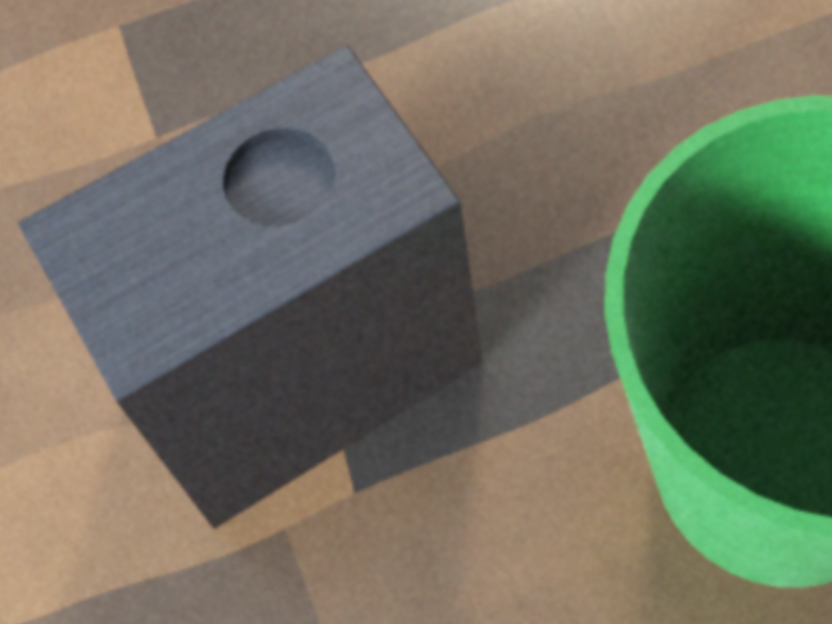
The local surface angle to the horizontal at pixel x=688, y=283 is 81°.
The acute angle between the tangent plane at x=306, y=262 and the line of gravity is 90°.
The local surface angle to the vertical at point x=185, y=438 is 0°.
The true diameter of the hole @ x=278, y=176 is 0.8 inches.
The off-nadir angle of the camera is 24°.
